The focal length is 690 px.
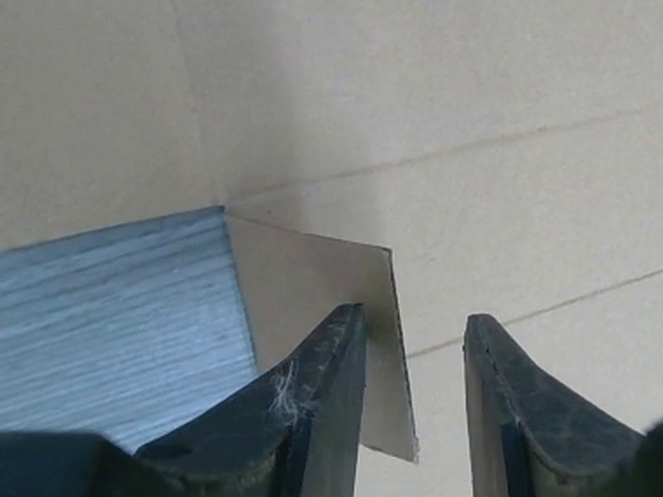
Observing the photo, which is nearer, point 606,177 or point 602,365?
point 606,177

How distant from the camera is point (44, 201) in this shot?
167 millimetres

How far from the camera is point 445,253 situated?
20.5 centimetres

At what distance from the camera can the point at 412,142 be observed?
7.48 inches

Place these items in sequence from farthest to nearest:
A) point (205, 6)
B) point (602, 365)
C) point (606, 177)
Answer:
point (602, 365) → point (606, 177) → point (205, 6)

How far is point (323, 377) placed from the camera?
0.337 ft

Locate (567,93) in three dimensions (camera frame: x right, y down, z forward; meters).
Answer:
(0.072, -0.047, 0.200)

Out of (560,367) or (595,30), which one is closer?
(595,30)

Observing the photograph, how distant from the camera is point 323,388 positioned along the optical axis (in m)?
0.10

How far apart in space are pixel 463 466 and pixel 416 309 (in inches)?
2.58

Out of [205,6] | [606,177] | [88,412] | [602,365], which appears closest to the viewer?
[205,6]

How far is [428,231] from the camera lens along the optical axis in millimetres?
201

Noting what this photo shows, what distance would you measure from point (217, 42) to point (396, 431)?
102 millimetres

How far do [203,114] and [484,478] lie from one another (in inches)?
4.41

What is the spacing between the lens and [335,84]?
178mm

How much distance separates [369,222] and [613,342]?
0.361 ft

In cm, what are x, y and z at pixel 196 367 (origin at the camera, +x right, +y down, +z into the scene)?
(-3.6, 3.2, 19.2)

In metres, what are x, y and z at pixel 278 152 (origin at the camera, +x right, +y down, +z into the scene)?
(-0.013, -0.025, 0.180)

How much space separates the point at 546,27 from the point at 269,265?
105mm

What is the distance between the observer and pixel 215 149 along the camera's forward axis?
17.5cm

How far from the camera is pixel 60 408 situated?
0.18 metres

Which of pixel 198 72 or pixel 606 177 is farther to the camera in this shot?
pixel 606 177

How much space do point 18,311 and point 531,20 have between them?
0.15 metres
